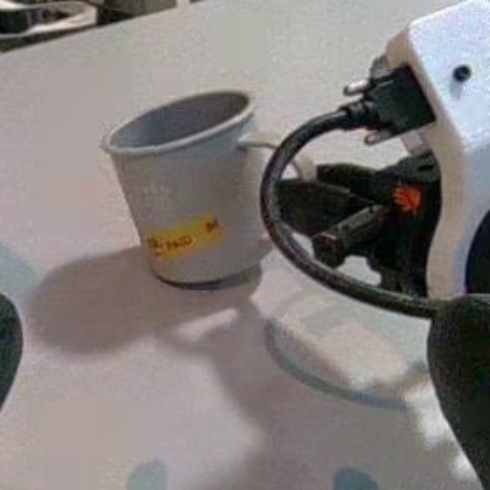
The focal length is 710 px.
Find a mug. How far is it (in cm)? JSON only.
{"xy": [186, 158], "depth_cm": 32.9}
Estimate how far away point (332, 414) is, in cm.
28.7
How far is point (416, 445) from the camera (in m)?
0.27
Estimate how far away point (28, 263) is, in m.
0.40
